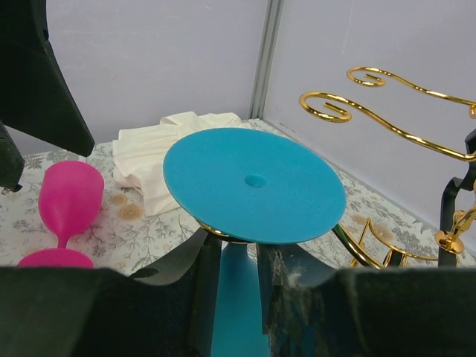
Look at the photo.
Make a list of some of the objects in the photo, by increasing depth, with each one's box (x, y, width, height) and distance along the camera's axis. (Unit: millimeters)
1. pink wine glass: [19, 161, 85, 107]; 385 mm
2. white cloth: [112, 112, 139, 104]; 545 mm

